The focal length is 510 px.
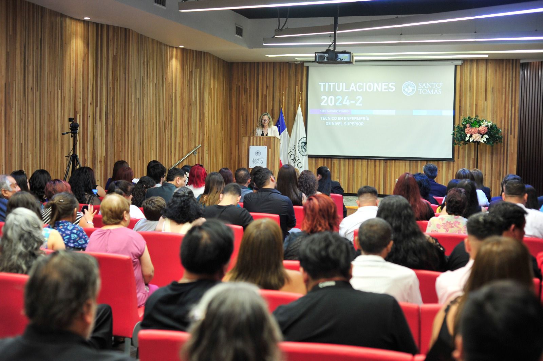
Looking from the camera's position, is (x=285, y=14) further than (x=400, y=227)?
Yes

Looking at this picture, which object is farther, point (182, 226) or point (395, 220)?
point (182, 226)

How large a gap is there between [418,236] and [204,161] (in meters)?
9.67

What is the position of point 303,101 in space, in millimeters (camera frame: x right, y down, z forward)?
(839, -2076, 13320)

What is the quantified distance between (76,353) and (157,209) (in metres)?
3.17

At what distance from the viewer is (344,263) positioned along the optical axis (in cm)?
213

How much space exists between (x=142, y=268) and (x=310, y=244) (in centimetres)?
168

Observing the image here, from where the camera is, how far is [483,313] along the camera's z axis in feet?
3.49

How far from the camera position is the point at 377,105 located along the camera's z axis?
12.7 metres

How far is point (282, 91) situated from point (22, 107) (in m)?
7.19

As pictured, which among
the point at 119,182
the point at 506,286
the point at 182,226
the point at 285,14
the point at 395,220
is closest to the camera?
the point at 506,286

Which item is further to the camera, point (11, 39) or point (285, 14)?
point (285, 14)

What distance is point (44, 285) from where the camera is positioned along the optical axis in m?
1.43

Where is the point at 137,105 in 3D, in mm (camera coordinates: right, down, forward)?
(-2696, -1500, 10234)

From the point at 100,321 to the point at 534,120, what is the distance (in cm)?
1214

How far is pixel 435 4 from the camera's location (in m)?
10.8

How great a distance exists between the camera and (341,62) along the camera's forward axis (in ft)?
29.8

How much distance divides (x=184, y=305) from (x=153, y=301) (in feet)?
0.53

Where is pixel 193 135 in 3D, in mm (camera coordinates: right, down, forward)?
(-1867, -1077, 12156)

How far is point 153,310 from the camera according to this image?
2.16 metres

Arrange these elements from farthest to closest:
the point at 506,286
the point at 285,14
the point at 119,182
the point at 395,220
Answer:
the point at 285,14
the point at 119,182
the point at 395,220
the point at 506,286

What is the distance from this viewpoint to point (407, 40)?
10.4 meters

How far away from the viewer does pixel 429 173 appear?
8.30 metres
